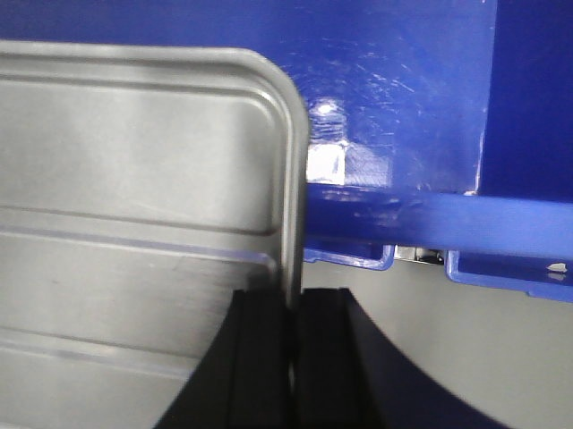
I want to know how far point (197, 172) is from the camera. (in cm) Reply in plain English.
Relative to the camera, point (197, 172) sits at a depth of 12.4 cm.

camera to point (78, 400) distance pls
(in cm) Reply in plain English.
In this image, the depth of point (78, 400) is roughly 14.2 cm.

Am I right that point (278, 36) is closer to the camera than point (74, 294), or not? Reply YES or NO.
NO

